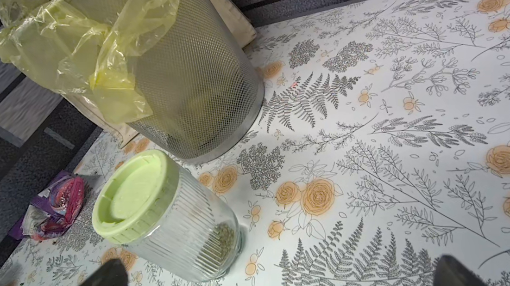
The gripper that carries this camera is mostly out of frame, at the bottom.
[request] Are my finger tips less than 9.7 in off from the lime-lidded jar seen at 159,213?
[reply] yes
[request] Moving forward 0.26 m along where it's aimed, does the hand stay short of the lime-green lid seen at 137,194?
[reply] no
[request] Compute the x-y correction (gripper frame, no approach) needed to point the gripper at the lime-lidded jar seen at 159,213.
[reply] You'd move 3.9 in to the left and 4.3 in down.
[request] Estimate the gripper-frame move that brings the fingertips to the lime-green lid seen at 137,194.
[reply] In the gripper's frame, the offset from the fingertips to the lime-green lid seen at 137,194 is 5.0 in to the left, 4.3 in down and 5.9 in forward.
